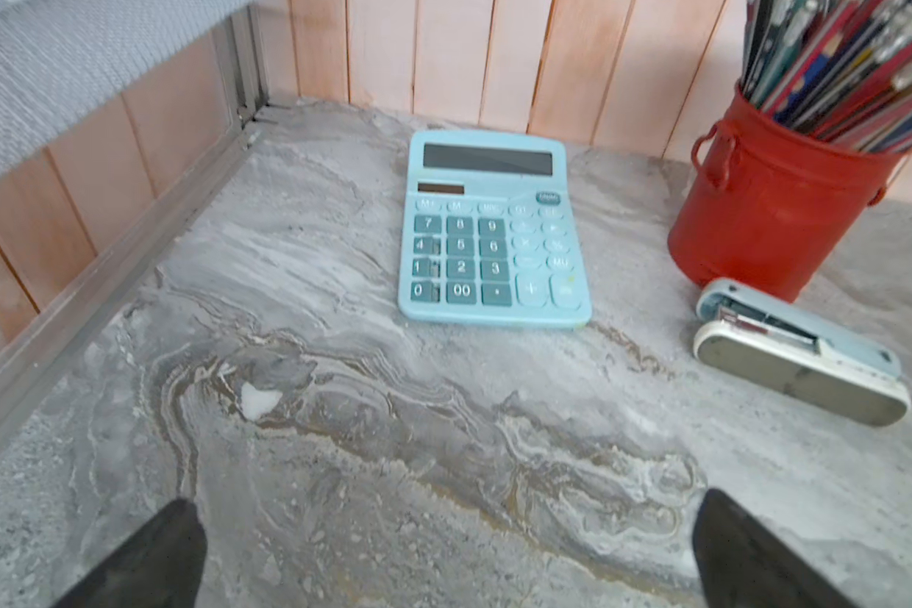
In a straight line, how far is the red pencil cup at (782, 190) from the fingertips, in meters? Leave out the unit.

0.271

